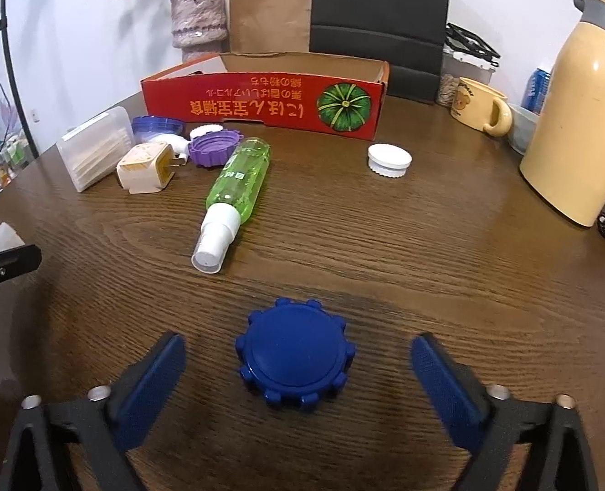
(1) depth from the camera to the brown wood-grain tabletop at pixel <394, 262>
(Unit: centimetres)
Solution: 17.0 cm
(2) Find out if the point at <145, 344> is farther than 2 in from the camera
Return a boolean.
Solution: true
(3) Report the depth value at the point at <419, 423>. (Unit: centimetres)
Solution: 10.2 cm
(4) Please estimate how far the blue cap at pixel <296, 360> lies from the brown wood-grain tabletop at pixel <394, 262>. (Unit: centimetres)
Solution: 9.4 cm
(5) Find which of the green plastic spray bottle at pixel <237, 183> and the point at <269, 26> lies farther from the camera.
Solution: the point at <269, 26>
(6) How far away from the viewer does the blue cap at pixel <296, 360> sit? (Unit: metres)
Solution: 0.109 m
